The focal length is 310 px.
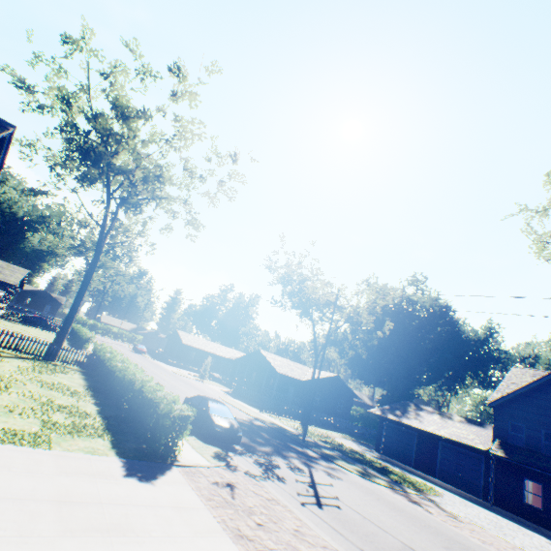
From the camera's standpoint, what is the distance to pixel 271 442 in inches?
796

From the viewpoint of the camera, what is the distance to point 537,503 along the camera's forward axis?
2973 cm

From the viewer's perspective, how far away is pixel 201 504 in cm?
888

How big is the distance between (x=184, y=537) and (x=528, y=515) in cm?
2714

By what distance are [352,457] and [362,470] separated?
3532mm

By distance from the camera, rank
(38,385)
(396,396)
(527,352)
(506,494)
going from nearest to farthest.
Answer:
1. (38,385)
2. (506,494)
3. (396,396)
4. (527,352)

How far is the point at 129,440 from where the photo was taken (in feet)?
39.2

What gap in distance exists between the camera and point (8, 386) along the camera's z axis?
13192 mm

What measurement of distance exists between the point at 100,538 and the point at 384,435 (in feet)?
105

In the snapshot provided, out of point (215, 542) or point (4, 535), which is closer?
point (4, 535)

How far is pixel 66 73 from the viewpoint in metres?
20.0

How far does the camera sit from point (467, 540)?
13.7m

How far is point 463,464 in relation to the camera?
1049 inches

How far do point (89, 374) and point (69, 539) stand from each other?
1949cm

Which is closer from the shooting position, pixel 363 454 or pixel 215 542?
pixel 215 542

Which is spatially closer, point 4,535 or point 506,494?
point 4,535

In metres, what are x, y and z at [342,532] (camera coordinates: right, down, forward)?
(2.08, 8.10, 10.25)

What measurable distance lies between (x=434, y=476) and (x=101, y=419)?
27.8m

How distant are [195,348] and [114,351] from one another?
40.3m

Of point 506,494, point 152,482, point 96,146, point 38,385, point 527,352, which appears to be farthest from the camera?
point 527,352

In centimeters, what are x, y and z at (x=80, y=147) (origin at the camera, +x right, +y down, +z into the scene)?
(-1487, -974, 2266)

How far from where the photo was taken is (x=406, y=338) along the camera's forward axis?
5558cm

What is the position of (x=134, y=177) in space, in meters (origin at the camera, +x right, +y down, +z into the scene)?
(-10.44, -7.20, 22.13)
